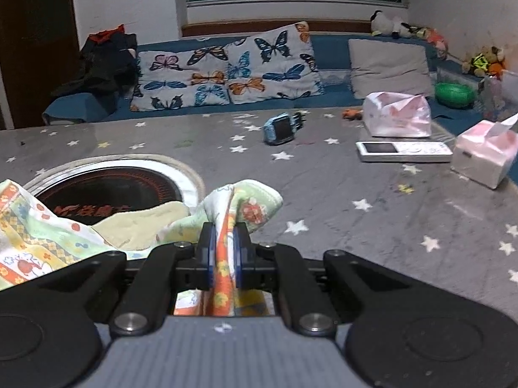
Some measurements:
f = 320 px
If the camera were pointing due north, would the white handset be east or west of the blue toy watch?
(A) east (B) west
(A) east
If you stood in front of the camera facing into its lens, which hand would be on the side of the white handset: right or left?
(A) right (B) left
(B) left
